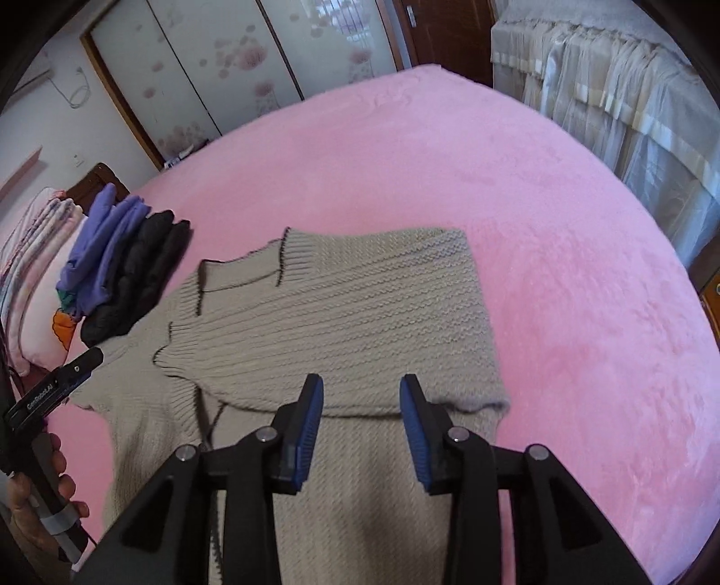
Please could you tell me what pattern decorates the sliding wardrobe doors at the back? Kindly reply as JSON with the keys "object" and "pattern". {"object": "sliding wardrobe doors", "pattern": "floral"}
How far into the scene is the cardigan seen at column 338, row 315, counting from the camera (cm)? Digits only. 26.2
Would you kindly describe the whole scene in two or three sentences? The view is of a bedroom, with a beige knit garment lying partly folded on a large pink plush surface. Folded purple and black clothing sits to the left beside a stack of bedding, and a hand there holds a black gripper device. Behind are sliding wardrobe doors, a brown wooden door and something draped in ruffled white sheer fabric.
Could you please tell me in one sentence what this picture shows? A gripper with two blue-padded fingers is held over a partly folded beige knit garment on a pink bed.
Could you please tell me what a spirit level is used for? It is used to check whether a surface is perfectly horizontal or vertical.
